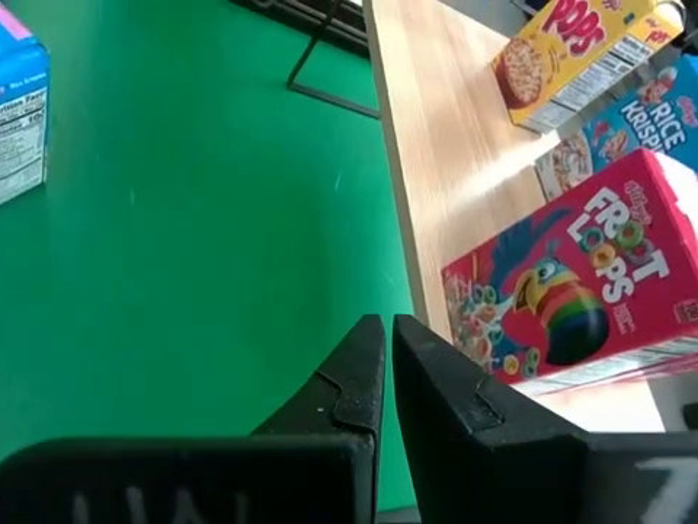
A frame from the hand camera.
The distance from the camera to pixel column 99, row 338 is 30 cm.
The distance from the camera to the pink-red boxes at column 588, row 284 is 19 cm.
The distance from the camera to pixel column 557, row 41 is 36 cm.
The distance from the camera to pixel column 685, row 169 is 19 cm.
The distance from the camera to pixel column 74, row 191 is 33 cm.
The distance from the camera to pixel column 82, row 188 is 33 cm.
